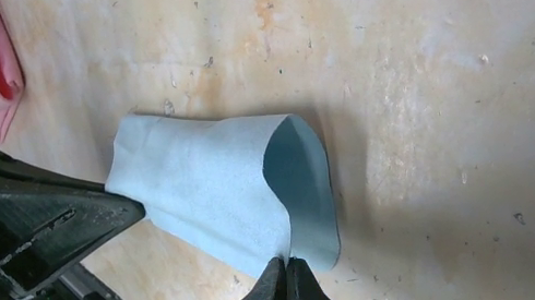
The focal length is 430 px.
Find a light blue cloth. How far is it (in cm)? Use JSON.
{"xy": [237, 187], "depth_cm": 14.8}
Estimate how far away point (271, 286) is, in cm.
11.2
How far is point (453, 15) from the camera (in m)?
0.105
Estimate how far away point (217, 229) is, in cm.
16.8
